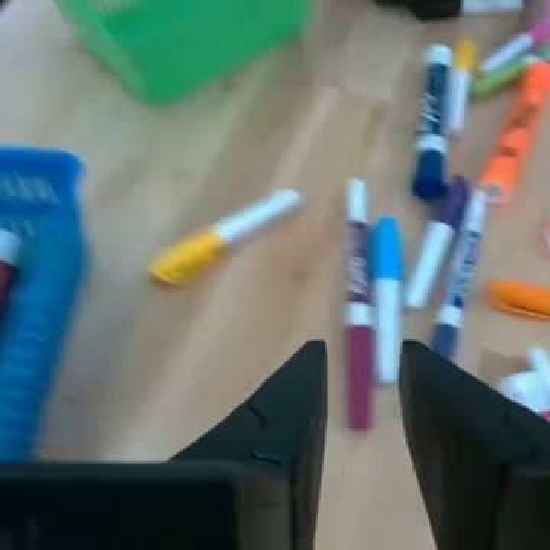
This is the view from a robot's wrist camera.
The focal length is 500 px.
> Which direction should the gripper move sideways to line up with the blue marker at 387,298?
right
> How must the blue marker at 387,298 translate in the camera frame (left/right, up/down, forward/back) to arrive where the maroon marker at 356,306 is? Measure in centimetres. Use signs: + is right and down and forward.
[-1.5, 0.4, -0.1]
